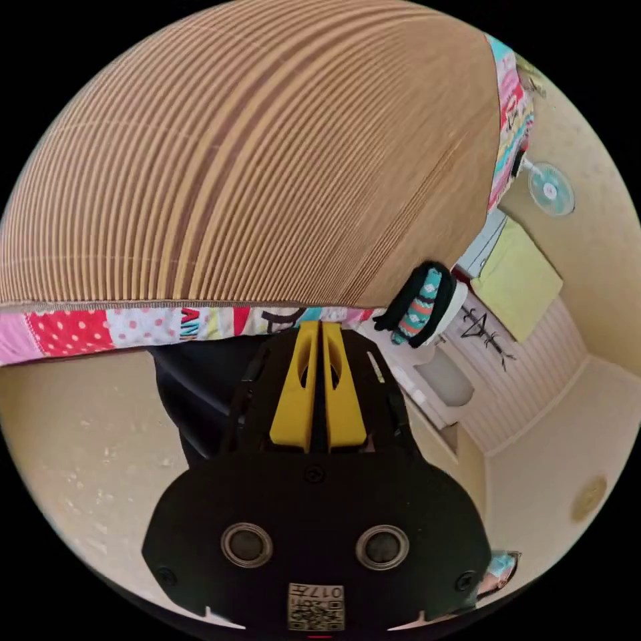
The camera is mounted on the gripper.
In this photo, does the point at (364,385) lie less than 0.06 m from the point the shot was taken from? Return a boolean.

false

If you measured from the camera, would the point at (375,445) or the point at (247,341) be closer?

point at (375,445)

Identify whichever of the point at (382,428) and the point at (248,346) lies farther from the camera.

point at (248,346)

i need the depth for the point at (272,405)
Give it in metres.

0.072

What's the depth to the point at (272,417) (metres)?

0.068

